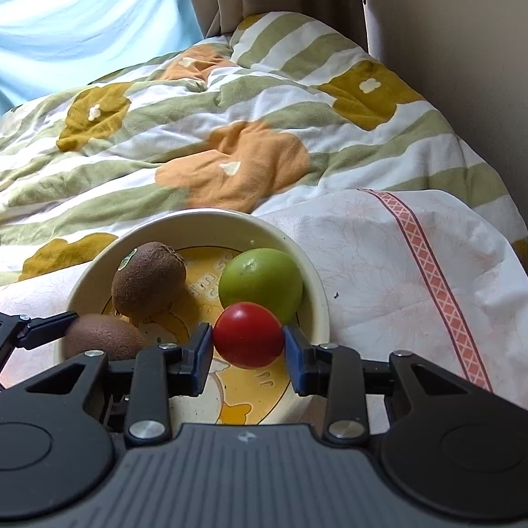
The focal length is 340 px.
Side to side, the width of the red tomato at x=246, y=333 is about 3cm.
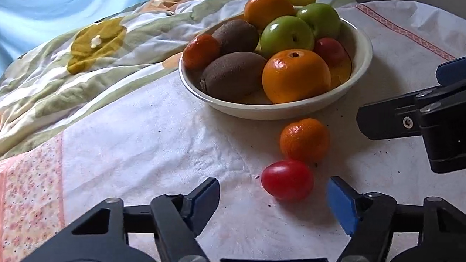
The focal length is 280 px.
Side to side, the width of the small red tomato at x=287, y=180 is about 4cm.
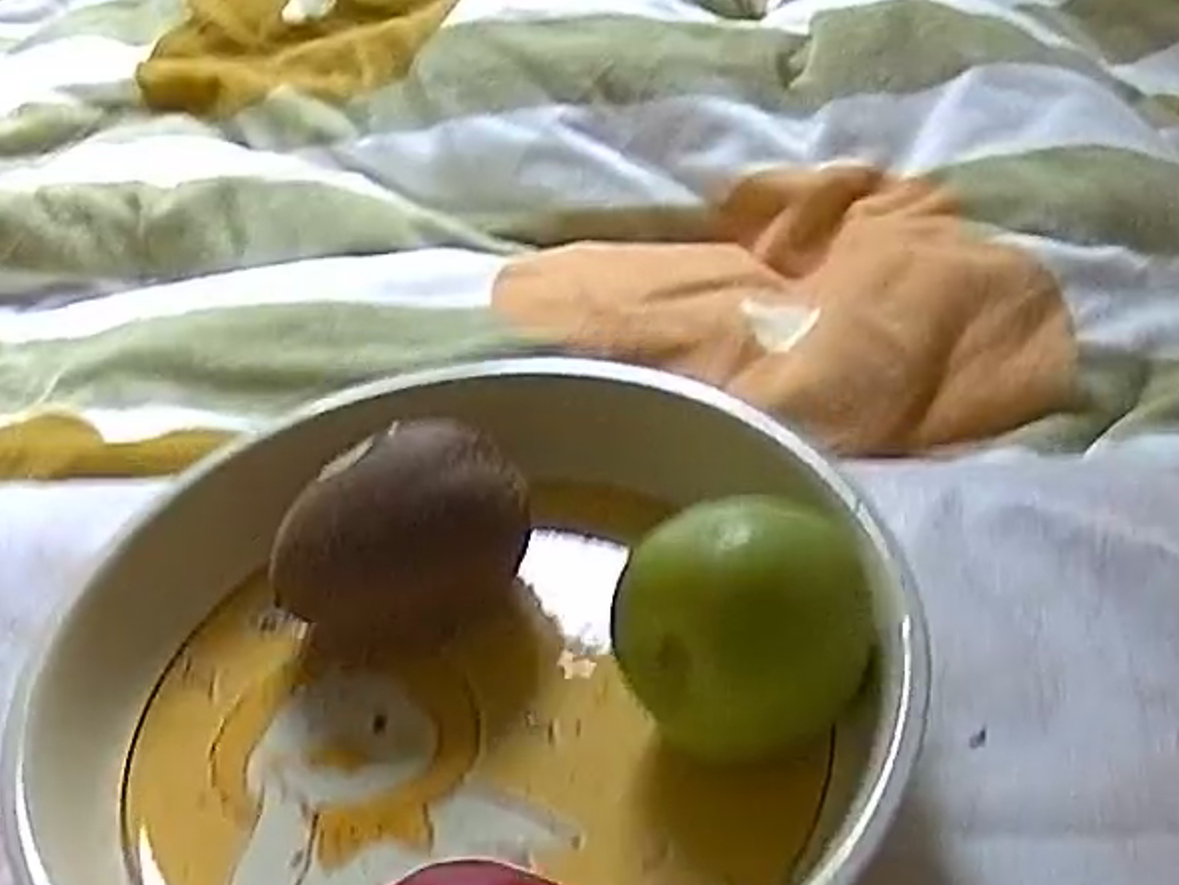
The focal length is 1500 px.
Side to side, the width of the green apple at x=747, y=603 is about 5cm.
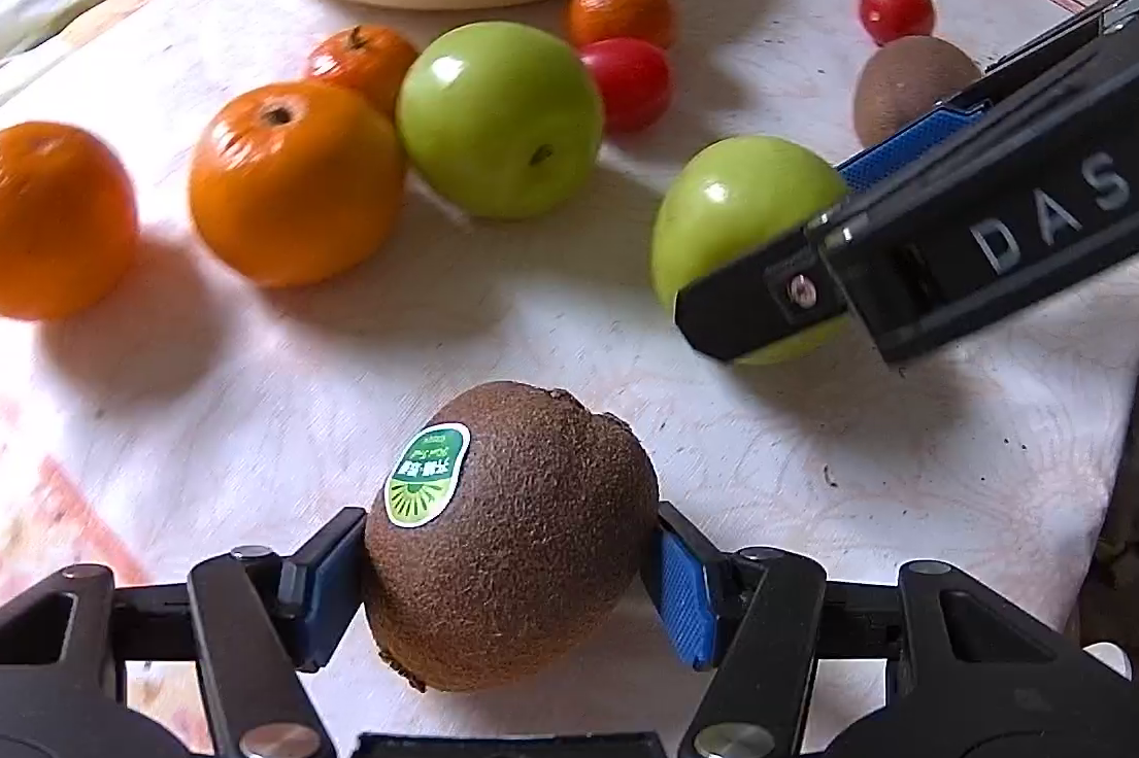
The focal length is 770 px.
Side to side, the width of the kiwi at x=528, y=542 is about 4cm.
